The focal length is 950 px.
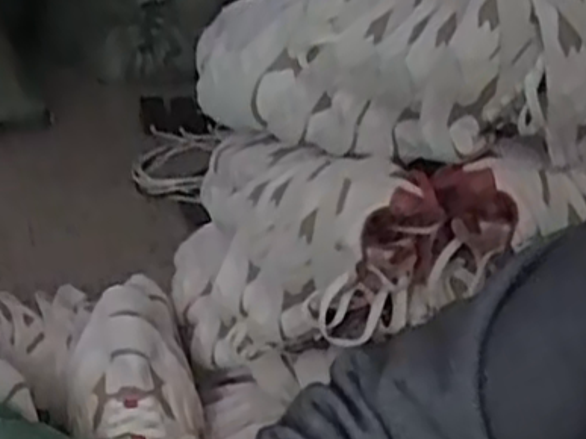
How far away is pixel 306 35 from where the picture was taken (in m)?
0.72

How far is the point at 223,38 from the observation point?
2.509ft

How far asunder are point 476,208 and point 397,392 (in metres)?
0.46

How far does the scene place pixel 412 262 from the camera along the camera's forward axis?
2.707ft

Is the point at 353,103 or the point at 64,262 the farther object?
the point at 64,262

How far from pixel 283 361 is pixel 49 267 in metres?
0.45

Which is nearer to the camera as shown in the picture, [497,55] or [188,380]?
[497,55]

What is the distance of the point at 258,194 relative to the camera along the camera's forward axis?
2.704ft

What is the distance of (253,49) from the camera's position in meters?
0.73

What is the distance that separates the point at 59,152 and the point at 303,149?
0.49 meters

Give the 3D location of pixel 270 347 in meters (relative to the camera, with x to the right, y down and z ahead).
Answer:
(-0.022, 0.124, 0.920)

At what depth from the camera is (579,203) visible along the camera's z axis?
794 millimetres

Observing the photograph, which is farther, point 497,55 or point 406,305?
point 406,305

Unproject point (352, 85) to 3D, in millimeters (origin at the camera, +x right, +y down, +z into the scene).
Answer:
(46, -105, 764)

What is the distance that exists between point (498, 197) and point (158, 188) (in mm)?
570

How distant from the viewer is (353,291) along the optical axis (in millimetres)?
819

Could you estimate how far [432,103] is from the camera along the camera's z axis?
734mm

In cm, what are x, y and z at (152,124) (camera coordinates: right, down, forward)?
(-18.4, -12.4, 124.0)

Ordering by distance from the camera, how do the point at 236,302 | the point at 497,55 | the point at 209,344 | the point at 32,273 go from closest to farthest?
the point at 497,55 < the point at 236,302 < the point at 209,344 < the point at 32,273

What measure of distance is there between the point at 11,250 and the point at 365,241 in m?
0.58

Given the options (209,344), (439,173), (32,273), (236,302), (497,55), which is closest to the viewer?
(497,55)

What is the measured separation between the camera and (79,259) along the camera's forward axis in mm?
1242

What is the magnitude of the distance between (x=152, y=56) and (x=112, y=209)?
226mm
